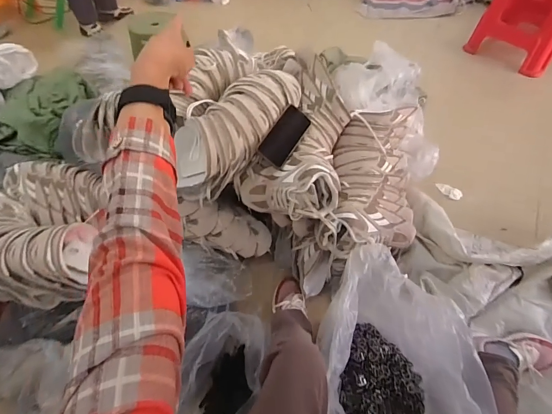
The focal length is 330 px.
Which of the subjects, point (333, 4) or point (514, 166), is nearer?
point (514, 166)

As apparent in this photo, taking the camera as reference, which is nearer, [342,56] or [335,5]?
[342,56]

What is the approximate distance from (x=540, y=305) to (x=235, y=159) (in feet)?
3.441

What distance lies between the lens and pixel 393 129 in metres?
0.957

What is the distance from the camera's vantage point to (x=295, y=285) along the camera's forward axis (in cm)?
101.0

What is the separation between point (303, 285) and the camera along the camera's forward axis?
0.966 m

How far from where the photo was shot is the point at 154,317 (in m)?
0.238

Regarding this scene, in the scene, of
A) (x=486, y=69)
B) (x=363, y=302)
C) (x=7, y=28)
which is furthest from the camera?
(x=7, y=28)

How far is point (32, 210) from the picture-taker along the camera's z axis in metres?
0.939

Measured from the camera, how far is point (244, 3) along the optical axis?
2.295 metres

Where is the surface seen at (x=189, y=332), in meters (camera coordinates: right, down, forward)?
(-0.221, 0.321, 0.842)

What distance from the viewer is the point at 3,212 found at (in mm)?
895

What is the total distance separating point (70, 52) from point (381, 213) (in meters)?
1.931

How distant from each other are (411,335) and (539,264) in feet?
2.361

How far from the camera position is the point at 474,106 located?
6.367 ft

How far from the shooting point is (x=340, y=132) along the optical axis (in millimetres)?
907

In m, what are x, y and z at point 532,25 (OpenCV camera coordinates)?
(1.286, -0.912, 1.653)

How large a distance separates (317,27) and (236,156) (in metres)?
1.870

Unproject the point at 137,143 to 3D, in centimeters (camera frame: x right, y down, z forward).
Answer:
(-12.5, -5.7, 29.8)

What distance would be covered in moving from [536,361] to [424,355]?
50.2cm

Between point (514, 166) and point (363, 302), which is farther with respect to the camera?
point (514, 166)

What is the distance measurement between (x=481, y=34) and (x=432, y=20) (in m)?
0.282

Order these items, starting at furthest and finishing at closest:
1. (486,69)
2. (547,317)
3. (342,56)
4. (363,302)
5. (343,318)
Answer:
(486,69) → (342,56) → (547,317) → (363,302) → (343,318)
